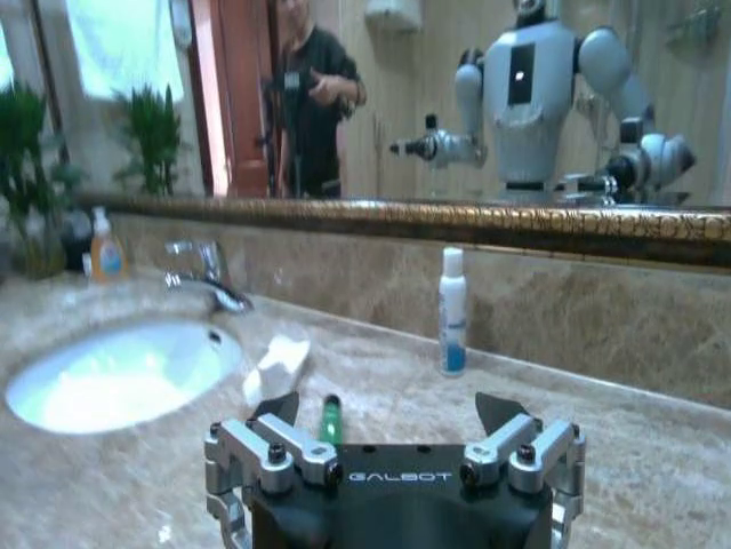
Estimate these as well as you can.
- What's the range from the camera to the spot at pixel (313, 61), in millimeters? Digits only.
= 1789
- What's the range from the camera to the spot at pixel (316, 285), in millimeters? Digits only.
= 775
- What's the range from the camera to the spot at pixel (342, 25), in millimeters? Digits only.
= 2257
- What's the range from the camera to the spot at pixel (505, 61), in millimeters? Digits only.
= 1213
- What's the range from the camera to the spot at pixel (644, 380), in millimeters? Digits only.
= 477
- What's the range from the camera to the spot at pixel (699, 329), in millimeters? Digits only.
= 437
